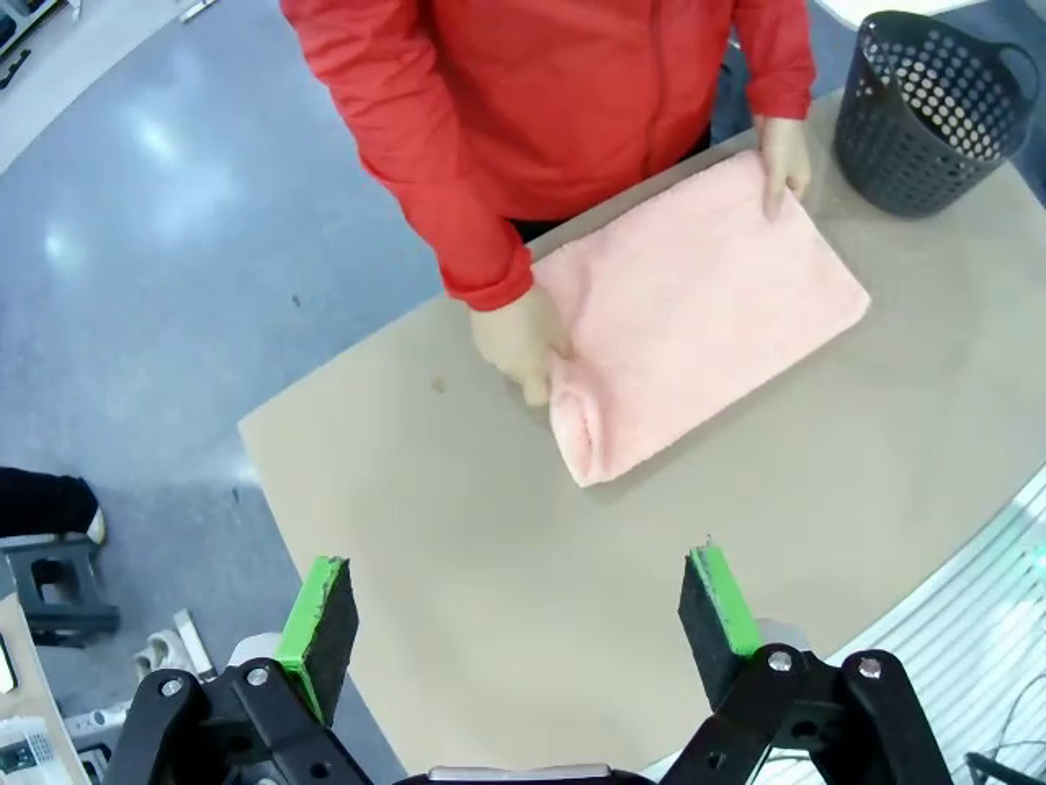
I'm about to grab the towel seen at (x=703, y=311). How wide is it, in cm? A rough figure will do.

Probably around 26 centimeters.

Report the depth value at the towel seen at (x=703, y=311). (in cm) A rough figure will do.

66 centimeters, roughly.

